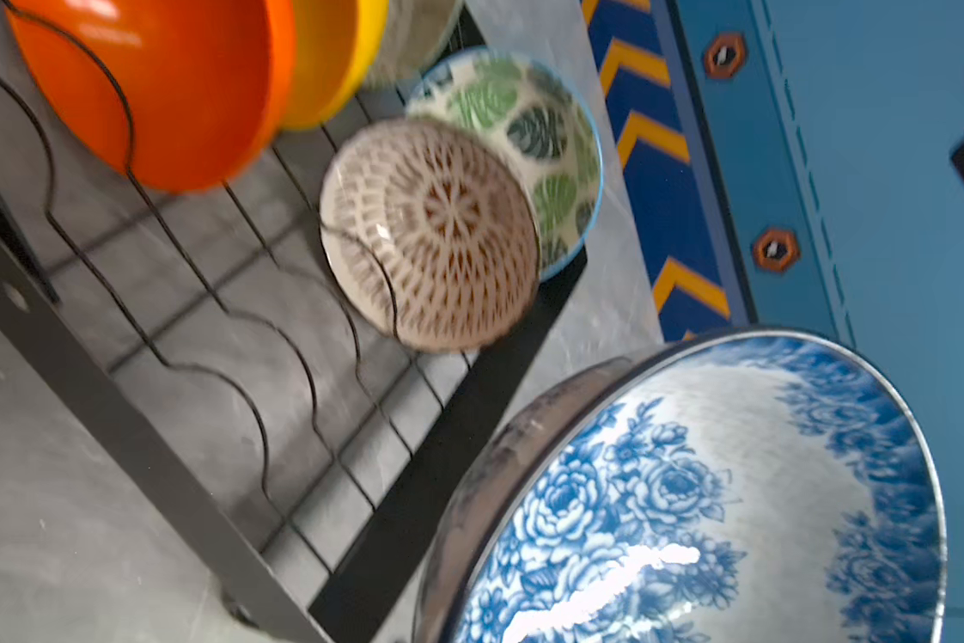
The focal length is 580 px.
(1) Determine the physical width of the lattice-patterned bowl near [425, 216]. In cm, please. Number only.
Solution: 10.9
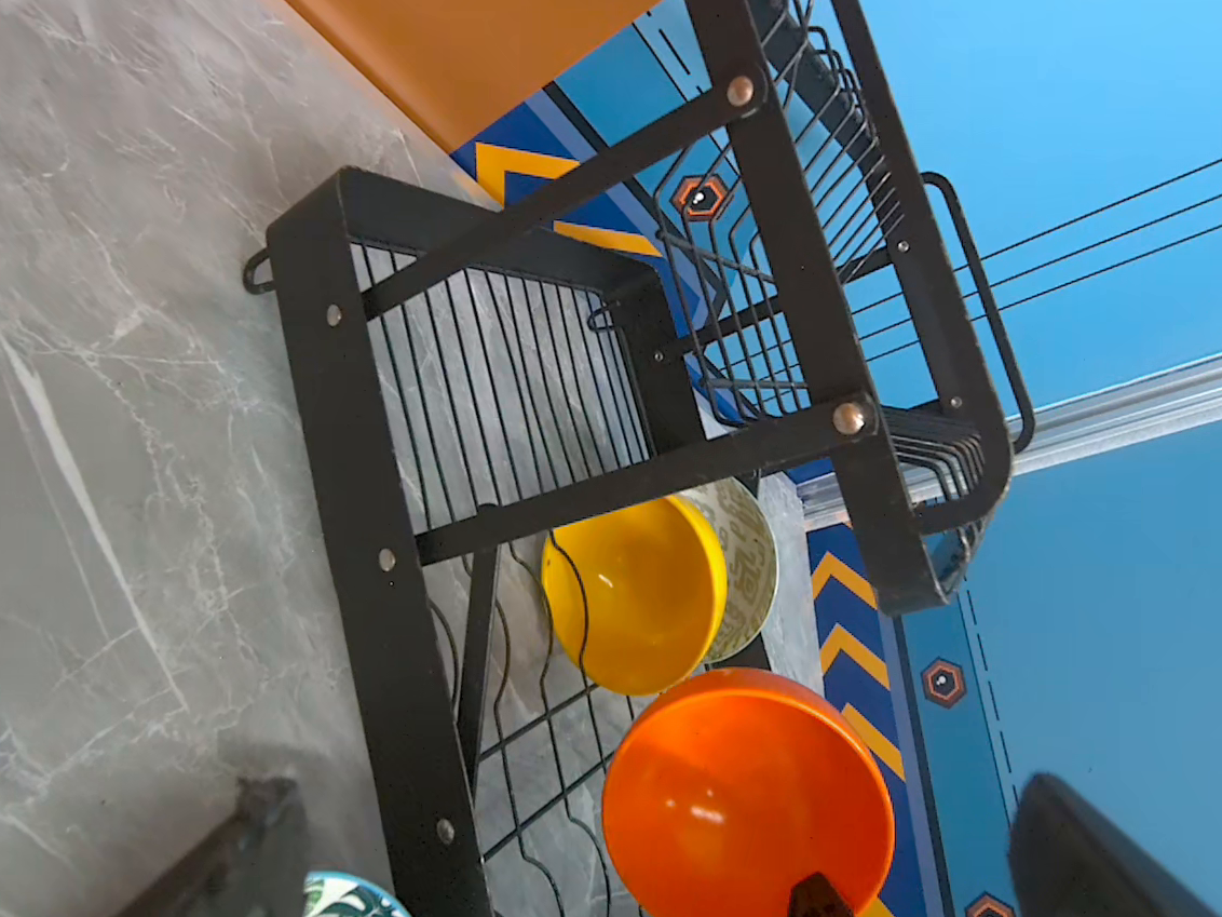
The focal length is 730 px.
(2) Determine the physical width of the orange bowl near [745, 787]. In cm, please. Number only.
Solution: 11.1
